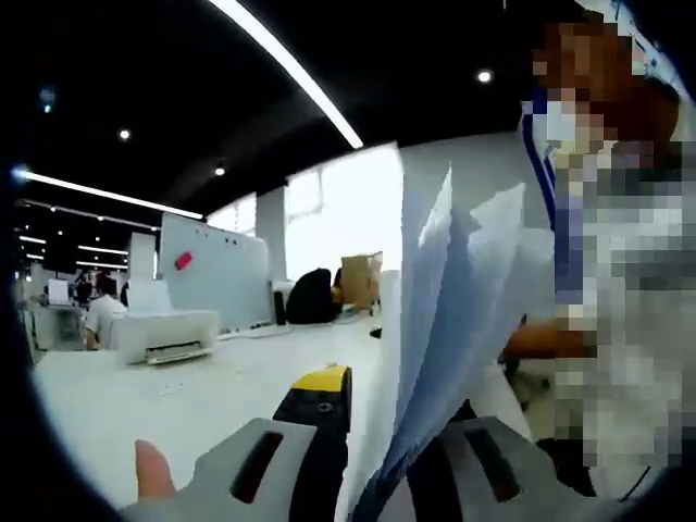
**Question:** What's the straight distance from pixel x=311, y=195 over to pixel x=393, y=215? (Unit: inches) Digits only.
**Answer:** 48.6

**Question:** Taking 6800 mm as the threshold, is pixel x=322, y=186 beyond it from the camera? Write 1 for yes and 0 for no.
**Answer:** 0

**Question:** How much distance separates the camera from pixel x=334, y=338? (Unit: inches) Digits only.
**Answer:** 33.7

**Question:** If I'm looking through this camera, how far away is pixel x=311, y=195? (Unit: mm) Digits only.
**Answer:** 3055

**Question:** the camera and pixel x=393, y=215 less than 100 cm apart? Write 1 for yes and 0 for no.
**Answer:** 0

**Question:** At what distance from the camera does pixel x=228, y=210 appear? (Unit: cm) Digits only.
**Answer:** 375.3

